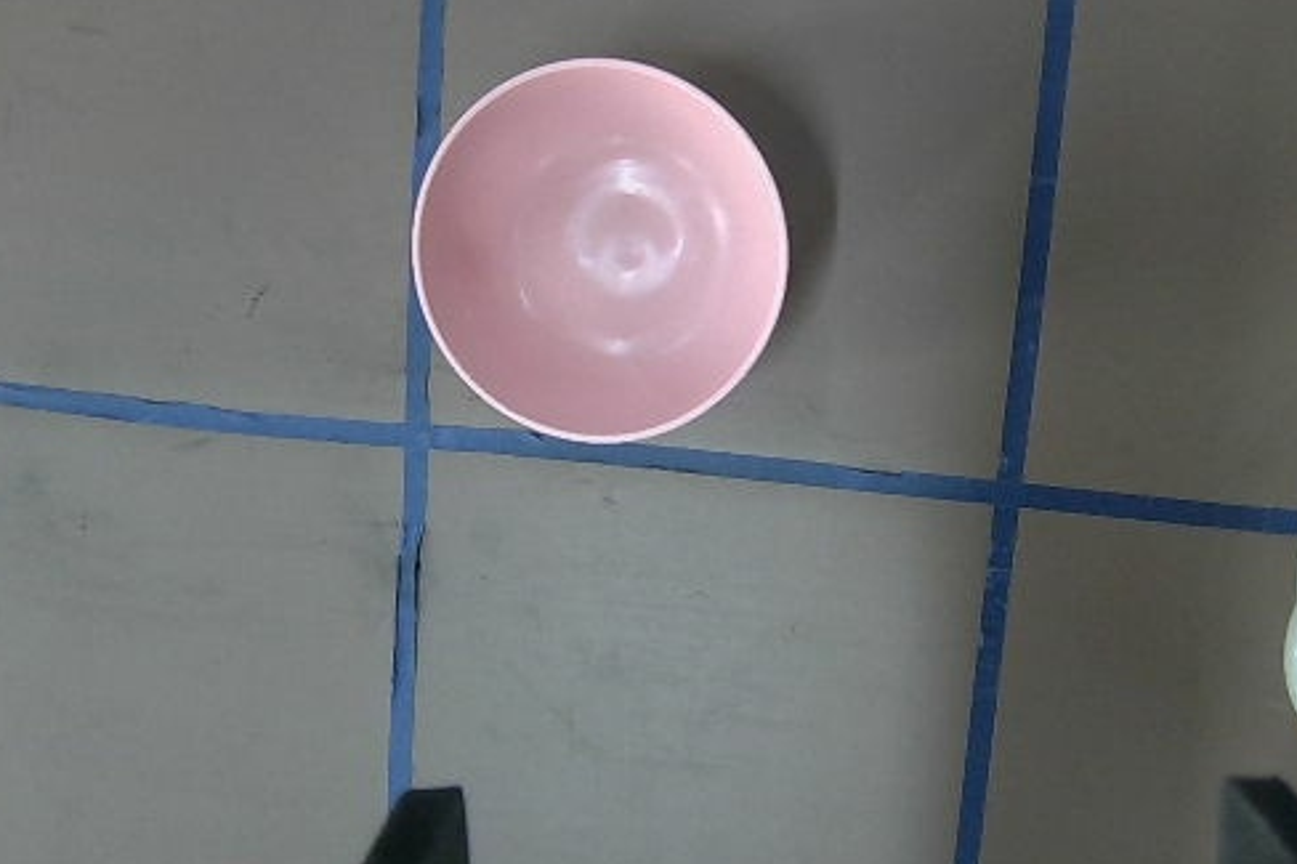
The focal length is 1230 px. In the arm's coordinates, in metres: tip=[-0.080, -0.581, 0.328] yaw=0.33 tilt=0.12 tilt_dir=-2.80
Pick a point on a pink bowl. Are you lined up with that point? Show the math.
Pink bowl: pixel (599, 227)
Where the gripper would land: (868, 428)
Gap right in the picture ~ -0.103 m
Gap up in the picture ~ 0.079 m
Picture right, in the arm's axes = (cos(yaw), sin(yaw)) = (cos(0.33), sin(0.33)) = (0.946, 0.324)
Picture up, in the arm's axes = (-sin(yaw), cos(yaw)) = (-0.324, 0.946)
Move = gap right * picture right + gap up * picture up = -0.103 * (0.946, 0.324) + 0.079 * (-0.324, 0.946) = (-0.123, 0.041) m
Goal = tip + move = (-0.080, -0.581) + (-0.123, 0.041) = (-0.203, -0.540) m
Length of the move = sqrt((-0.123)**2 + 0.041**2) = 0.130 m
Lined up (within 0.02 m)? 0.130 >= 0.02, so no
